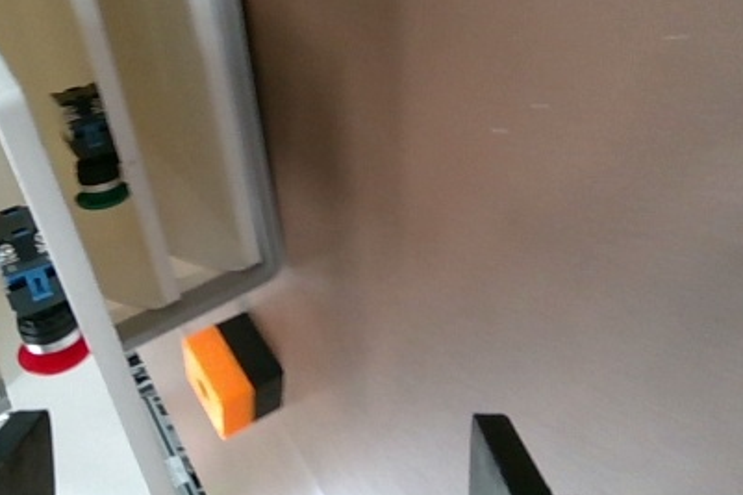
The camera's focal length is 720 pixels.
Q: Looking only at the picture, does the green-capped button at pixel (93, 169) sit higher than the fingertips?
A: yes
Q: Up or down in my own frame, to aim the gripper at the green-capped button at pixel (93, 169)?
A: up
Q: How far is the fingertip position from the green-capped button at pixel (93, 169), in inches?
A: approx. 13.2 inches
